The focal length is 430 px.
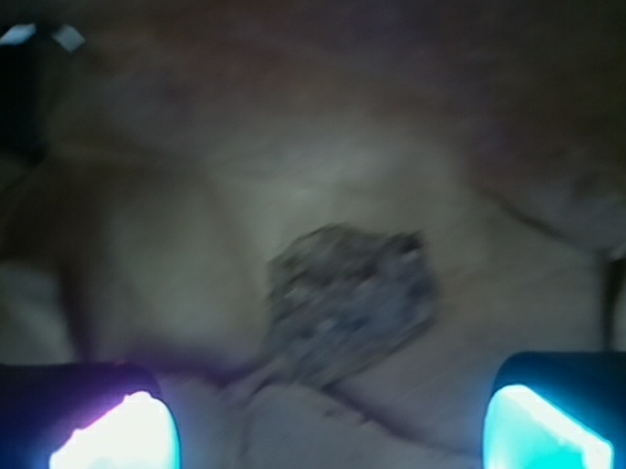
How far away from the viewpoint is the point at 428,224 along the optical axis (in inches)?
4.63

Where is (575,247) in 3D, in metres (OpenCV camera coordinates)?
(0.069, 0.003, 0.110)

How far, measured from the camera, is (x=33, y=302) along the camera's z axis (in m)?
0.090

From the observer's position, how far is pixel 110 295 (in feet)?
0.363

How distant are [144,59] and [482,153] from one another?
87 millimetres

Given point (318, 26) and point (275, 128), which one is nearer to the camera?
point (318, 26)

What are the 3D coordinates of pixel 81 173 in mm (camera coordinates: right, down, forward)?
(-63, -17, 116)

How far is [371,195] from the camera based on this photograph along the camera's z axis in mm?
118

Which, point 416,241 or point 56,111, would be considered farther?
point 56,111

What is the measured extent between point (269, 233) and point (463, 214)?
0.174 ft

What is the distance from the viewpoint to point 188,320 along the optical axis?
0.369 ft

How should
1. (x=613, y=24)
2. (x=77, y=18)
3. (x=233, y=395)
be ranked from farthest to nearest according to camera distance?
(x=233, y=395) → (x=77, y=18) → (x=613, y=24)

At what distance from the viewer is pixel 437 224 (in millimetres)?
117

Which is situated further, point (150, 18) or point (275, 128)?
point (275, 128)

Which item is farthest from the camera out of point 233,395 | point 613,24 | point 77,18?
point 233,395

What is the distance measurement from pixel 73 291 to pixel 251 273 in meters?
0.044

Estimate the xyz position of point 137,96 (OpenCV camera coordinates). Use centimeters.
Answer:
(-4.4, -3.5, 10.9)

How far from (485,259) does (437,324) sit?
22 mm

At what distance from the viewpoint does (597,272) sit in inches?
4.35

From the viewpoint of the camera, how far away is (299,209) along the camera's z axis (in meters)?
0.119

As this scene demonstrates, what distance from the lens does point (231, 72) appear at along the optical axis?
0.106 meters

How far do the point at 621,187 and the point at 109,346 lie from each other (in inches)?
5.05
